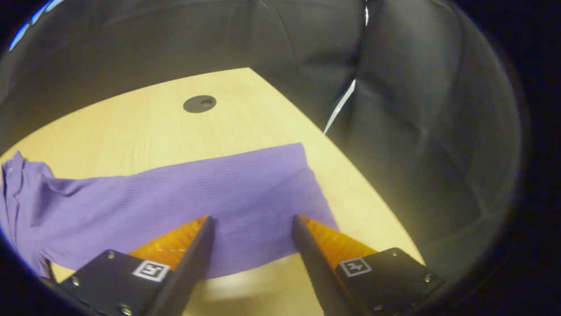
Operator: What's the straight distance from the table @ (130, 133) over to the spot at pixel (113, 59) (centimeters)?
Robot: about 23.6cm
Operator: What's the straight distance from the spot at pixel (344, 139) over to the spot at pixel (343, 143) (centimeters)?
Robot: about 1.3cm
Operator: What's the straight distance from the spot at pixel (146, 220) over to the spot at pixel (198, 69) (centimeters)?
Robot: about 37.6cm
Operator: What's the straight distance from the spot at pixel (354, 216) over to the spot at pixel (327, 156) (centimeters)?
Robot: about 7.7cm
